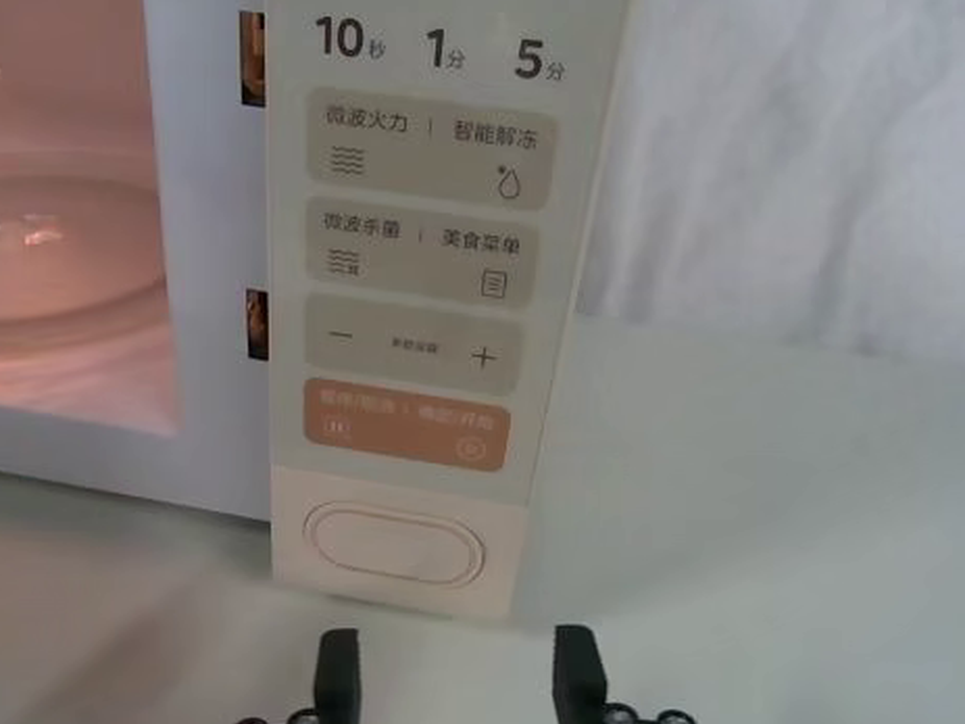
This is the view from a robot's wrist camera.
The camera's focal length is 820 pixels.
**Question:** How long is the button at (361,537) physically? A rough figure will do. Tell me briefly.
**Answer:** I'd say 0.06 meters.

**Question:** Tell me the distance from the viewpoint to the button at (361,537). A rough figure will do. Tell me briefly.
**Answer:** It's about 0.26 meters away.

